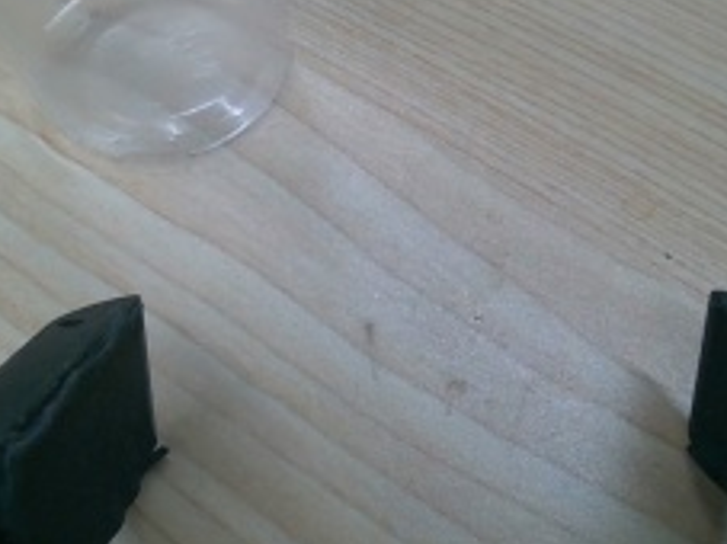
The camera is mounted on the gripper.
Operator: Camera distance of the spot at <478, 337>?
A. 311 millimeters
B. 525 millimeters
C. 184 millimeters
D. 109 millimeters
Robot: D
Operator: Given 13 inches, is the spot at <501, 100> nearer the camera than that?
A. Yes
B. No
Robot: A
